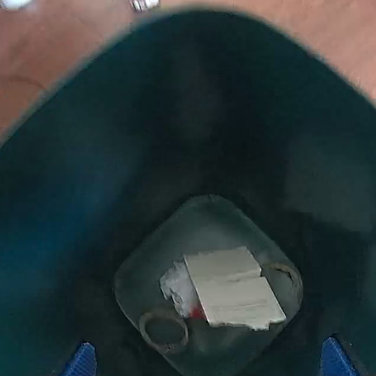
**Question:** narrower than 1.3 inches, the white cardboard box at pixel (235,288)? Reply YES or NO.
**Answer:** NO

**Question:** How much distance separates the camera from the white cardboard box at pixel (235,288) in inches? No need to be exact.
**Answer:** approx. 14 inches

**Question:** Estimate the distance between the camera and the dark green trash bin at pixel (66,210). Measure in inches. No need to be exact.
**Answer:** approx. 9 inches

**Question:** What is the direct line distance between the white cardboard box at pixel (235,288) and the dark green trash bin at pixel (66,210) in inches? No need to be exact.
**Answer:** approx. 8 inches

